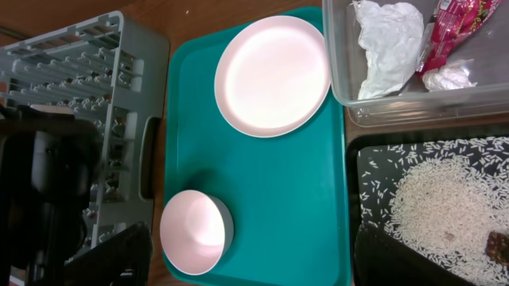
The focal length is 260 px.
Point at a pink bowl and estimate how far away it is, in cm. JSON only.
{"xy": [196, 222], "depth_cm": 42.0}
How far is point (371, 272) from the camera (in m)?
0.083
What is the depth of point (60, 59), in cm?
61.2
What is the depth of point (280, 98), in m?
0.387
